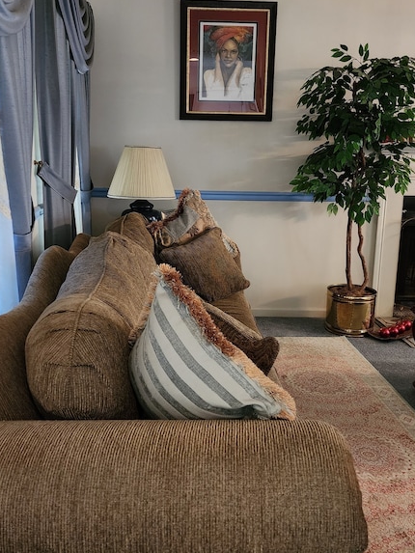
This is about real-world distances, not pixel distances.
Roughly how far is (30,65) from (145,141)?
1.74 m

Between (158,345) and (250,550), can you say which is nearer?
(250,550)

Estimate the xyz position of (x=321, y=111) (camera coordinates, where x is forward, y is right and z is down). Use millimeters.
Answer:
(3389, 712, -1029)

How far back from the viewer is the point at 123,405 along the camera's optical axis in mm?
1236

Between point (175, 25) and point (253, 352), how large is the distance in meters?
2.99

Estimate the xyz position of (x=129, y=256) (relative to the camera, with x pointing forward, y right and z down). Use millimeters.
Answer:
(2009, -284, -75)

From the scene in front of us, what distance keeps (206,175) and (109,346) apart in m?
2.78

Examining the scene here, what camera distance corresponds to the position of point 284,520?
1005 mm

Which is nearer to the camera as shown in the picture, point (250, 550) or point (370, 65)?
point (250, 550)

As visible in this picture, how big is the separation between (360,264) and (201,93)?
66.7 inches

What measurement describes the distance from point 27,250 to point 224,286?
3.66ft

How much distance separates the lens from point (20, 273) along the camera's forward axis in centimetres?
213

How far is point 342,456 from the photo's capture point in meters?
1.05

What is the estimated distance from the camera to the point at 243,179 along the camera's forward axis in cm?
388

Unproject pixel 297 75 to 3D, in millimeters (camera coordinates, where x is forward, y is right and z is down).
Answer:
(3742, 622, -1385)

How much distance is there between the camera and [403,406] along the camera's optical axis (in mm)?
2722

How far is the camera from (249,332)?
138 centimetres

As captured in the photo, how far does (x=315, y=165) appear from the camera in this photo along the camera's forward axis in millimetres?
3446

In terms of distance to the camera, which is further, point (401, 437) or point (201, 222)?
point (201, 222)

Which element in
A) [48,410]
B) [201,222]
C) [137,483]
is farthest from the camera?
[201,222]

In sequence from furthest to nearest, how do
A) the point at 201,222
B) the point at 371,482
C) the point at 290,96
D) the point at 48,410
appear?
the point at 290,96 > the point at 201,222 > the point at 371,482 > the point at 48,410

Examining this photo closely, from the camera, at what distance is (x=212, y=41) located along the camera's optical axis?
12.0 ft

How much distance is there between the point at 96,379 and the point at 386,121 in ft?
8.77
